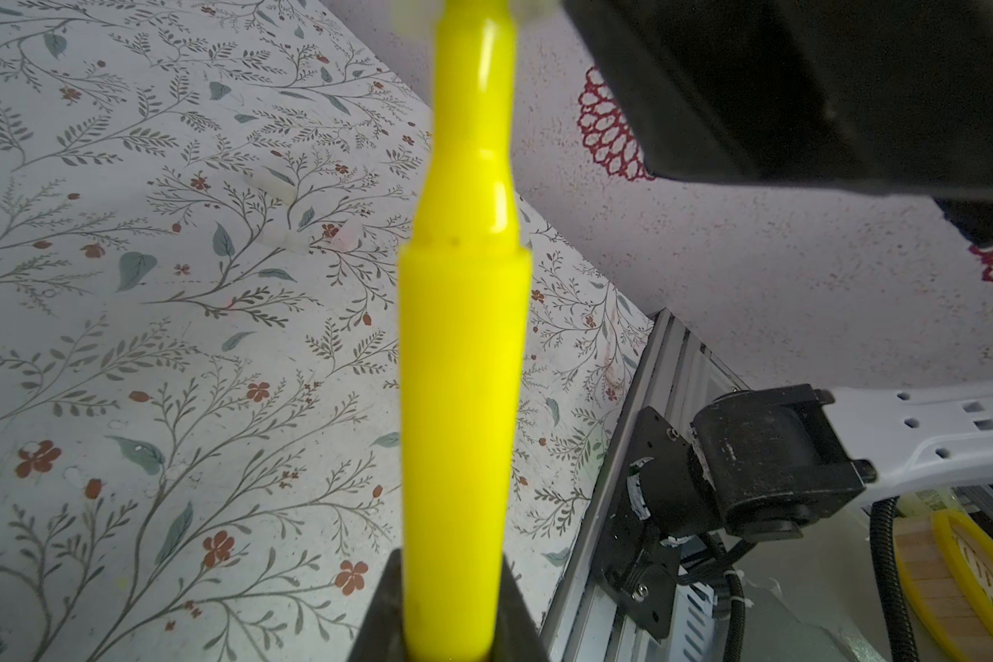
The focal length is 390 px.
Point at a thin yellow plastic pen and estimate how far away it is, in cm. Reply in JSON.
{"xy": [465, 263], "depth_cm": 4.7}
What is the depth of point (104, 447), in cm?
21.0
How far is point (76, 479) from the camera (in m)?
0.198
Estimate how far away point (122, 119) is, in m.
0.321
